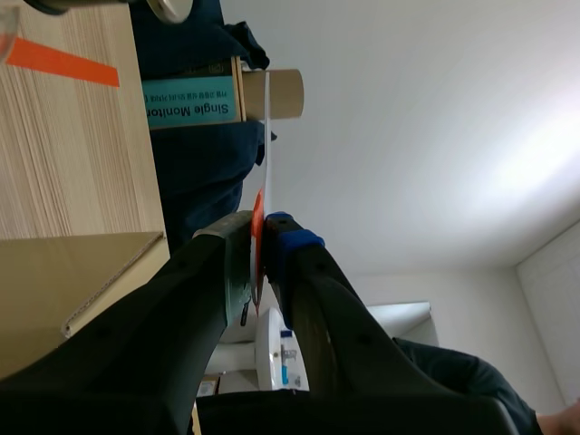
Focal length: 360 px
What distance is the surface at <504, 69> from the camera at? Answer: 103.1 centimeters
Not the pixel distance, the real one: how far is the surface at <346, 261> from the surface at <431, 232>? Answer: 57.0 centimeters
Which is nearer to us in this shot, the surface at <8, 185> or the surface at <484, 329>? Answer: the surface at <8, 185>
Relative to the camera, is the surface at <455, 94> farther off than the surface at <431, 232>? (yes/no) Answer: no
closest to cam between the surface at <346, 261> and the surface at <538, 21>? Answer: the surface at <538, 21>
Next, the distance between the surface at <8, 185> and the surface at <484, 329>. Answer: 262.2 centimeters
